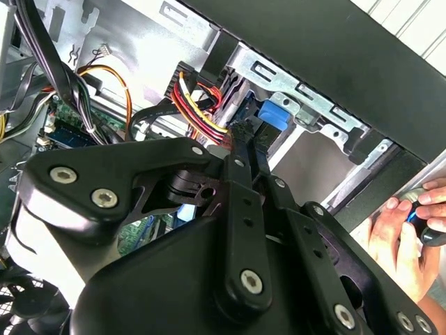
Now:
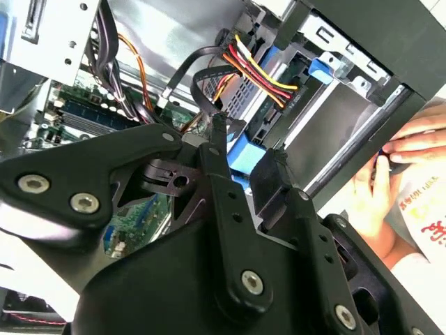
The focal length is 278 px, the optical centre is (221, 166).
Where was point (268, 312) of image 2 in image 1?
on the gripper
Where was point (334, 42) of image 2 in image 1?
[278, 81]
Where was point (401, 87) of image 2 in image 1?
[387, 142]
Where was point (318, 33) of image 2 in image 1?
[254, 69]
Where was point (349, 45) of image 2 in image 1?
[299, 84]
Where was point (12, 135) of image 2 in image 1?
[11, 156]
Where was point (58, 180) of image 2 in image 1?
on the gripper
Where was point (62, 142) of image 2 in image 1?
hidden
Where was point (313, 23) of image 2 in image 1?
[245, 57]
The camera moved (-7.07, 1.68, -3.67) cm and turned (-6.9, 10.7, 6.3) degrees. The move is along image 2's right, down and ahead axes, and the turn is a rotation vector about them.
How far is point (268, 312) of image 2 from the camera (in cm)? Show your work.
Same point in image 1: it moves with the camera, so can't triangulate
Depth ≈ 6.6 cm
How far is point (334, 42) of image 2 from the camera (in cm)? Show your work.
Same point in image 1: (278, 81)
Lens distortion: small
Without the rotation = (278, 81) rotated by (6.9, -10.7, -6.3) degrees = (215, 42)
Disparity in x = 215 - 334 = -119 px
Pixels from centre = 215 - 221 = -6 px
Depth = (focal length × move right - pixels from centre × move ahead) / disparity = (278 × (-7.07) - (-6) × (-3.67)) / (-119) = (-1965.46 - 22.02) / (-119) = -1987.48 / (-119) = 16.7 cm
